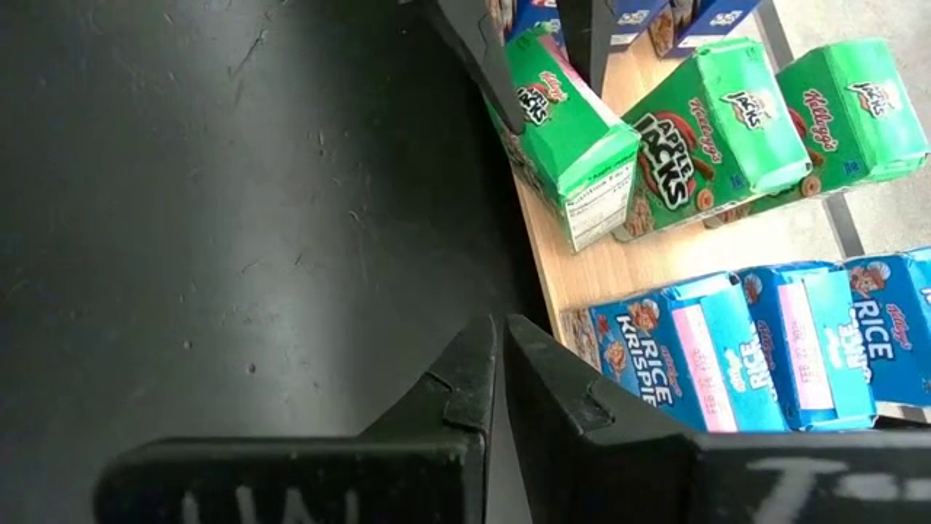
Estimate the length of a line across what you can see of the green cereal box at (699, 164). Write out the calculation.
Real span ≈ 7.5 cm
Endpoints: (668, 78), (717, 212)
Apparent span = √((717 − 668)² + (212 − 78)²) = 143 px
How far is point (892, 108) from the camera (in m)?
0.234
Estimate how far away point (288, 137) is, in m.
0.350
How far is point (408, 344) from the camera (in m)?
0.339
